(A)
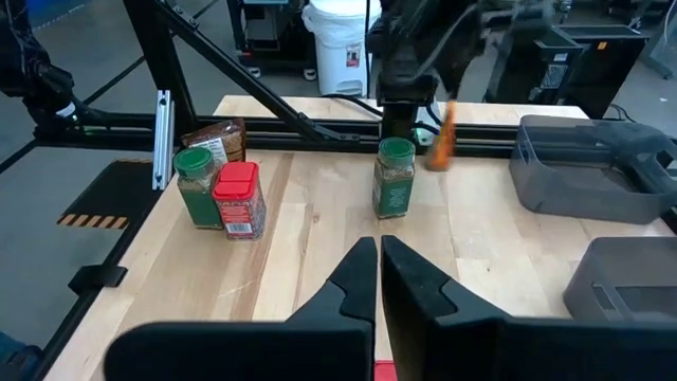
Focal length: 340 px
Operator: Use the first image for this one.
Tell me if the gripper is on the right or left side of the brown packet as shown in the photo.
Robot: right
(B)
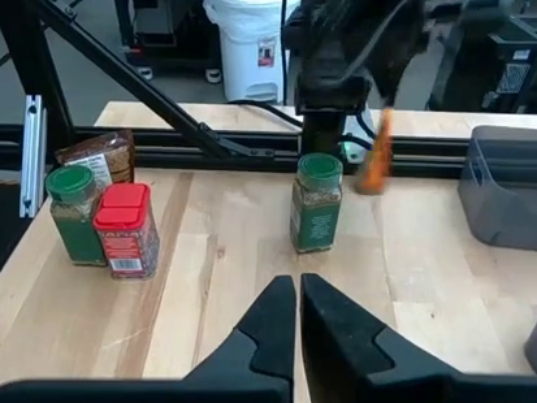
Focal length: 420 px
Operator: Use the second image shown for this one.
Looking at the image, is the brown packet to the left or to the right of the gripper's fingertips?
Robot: left
